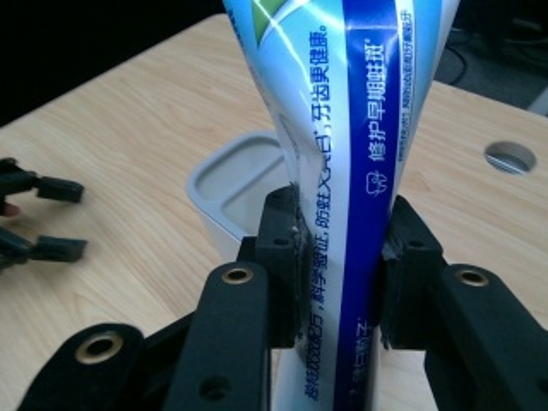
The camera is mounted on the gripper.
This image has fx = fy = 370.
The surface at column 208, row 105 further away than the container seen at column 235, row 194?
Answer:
yes
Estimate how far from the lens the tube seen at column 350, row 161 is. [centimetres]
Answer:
7.3 cm
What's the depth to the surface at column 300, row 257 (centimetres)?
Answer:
8.2 cm
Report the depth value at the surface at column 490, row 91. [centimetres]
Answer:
140.5 cm
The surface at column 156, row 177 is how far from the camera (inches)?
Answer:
16.4 in
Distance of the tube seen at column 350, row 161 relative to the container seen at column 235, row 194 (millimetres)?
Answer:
165 mm
